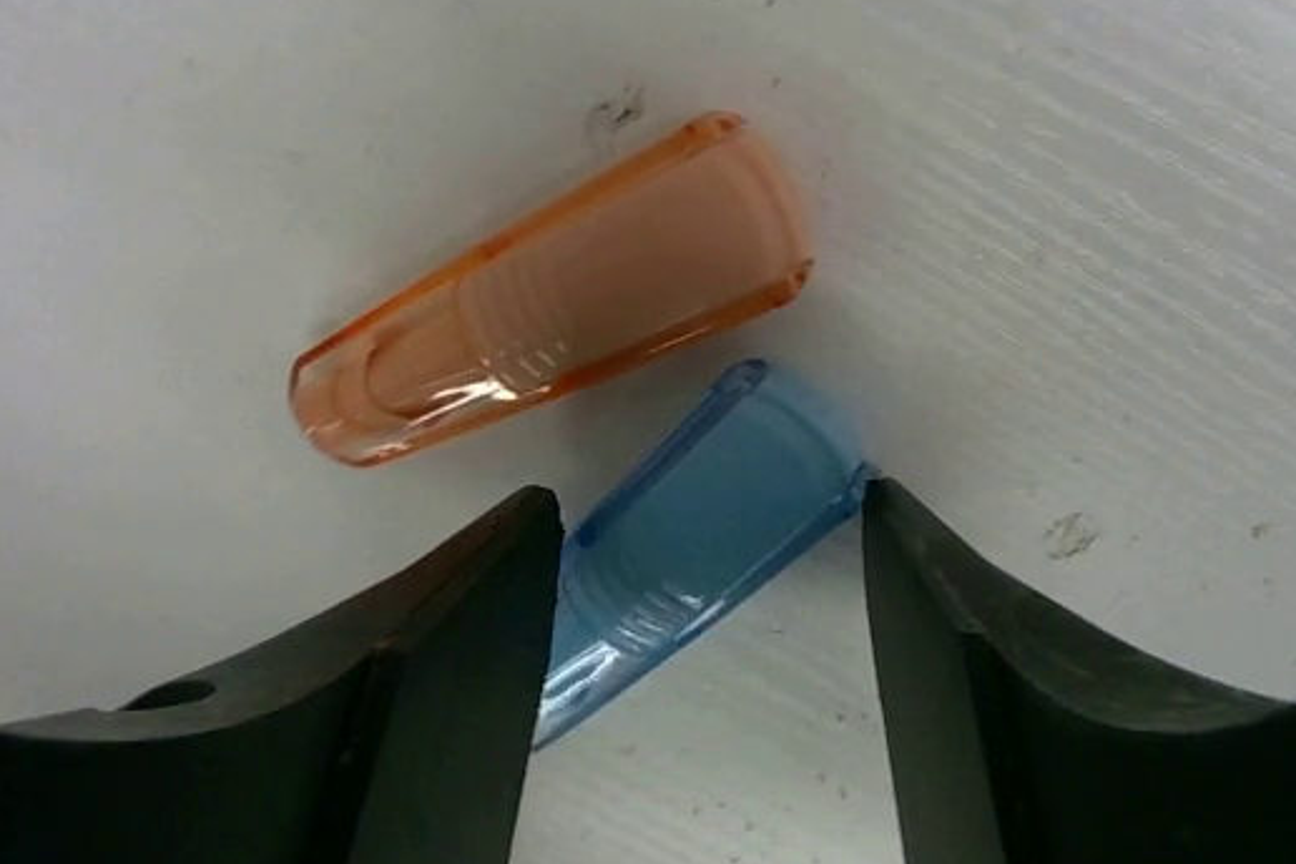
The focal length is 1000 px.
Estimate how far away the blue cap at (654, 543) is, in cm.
15.2
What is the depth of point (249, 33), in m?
0.14
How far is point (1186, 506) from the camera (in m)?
0.14
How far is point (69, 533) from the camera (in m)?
0.18
